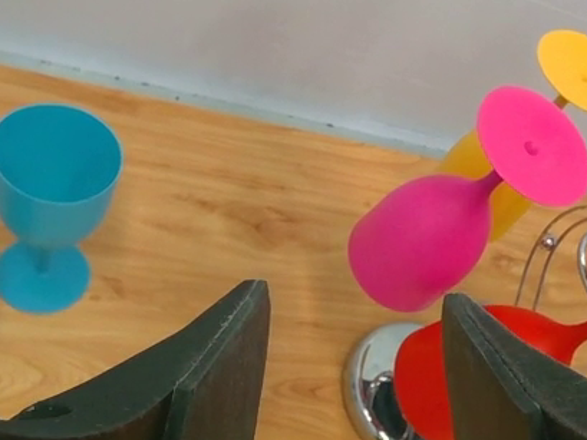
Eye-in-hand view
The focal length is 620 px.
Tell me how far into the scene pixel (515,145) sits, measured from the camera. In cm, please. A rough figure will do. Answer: Approximately 32 cm.
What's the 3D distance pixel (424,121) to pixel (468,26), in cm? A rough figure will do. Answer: Looks like 15 cm.
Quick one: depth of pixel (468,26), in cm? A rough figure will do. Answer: 68 cm, roughly.
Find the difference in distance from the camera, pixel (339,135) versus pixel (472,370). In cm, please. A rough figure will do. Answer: That's about 67 cm.
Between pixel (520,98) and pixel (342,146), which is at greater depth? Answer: Pixel (342,146) is deeper.
